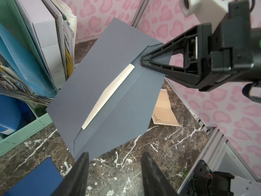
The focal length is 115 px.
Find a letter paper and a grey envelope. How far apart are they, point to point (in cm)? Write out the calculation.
Letter paper: pixel (109, 95), depth ≈ 18.3 cm
Grey envelope: pixel (87, 75), depth ≈ 20.5 cm
Offset in the image plane ≈ 5.1 cm
Depth offset = 20.5 - 18.3 = 2.2 cm
Total distance = √(offset in the image plane² + depth offset²) = √(5.1² + 2.2²) = 5.6 cm
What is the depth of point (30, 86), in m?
0.197
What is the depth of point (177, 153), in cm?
48.9
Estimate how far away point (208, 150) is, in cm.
53.7
